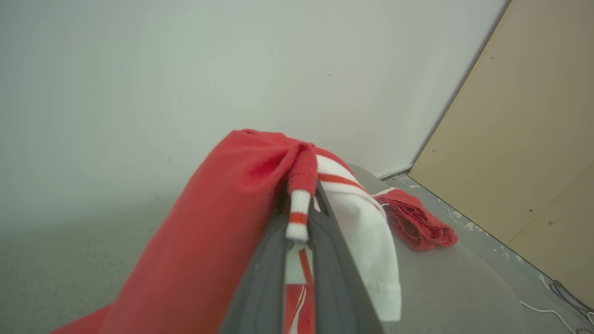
Prompt: Which of point (x=423, y=41) and point (x=464, y=288) is at the front, depth-wise?
Response: point (x=464, y=288)

Prompt: dist point (x=512, y=213) to point (x=423, y=41) in cm?
Response: 90.3 cm

Prompt: Distance, point (x=546, y=232) to point (x=91, y=128) in cm?
Response: 157.6 cm

Prompt: Point (x=331, y=89) and point (x=512, y=213): which is further from the camera?
Response: point (x=512, y=213)

Prompt: How much distance separates the camera from point (x=546, y=232) in cm?
Response: 92.1 cm

Prompt: What distance is there between point (x=464, y=288) and point (x=331, y=89) in cm?
Response: 54.1 cm

Prompt: What's the camera's distance to point (x=464, y=238) in cm?
Response: 105.4 cm

